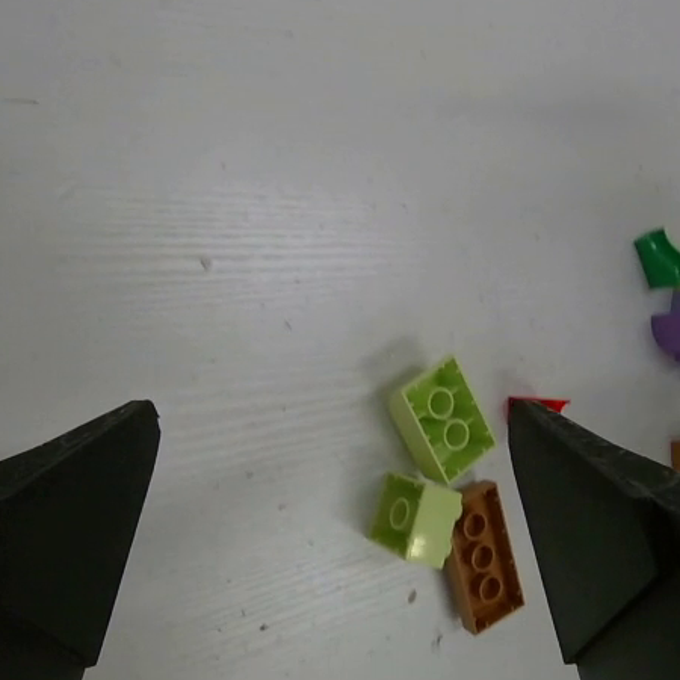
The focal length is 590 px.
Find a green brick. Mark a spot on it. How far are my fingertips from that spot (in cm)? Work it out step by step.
Where the fingertips would meet: at (328, 413), depth ≈ 14.9 cm
Green brick: at (435, 414), depth ≈ 25.2 cm
Ahead = object depth - fingertip depth = 25.2 - 14.9 = 10.3 cm
Right of the fingertips ≈ 4.2 cm
Down from the fingertips ≈ 1.2 cm
Straight-line distance = sqrt(ahead^2 + right^2 + down^2) = sqrt(10.3^2 + 4.2^2 + 1.2^2) = 11.2 cm
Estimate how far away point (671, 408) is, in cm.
35.1
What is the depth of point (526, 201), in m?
0.30
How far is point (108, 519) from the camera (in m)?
0.12
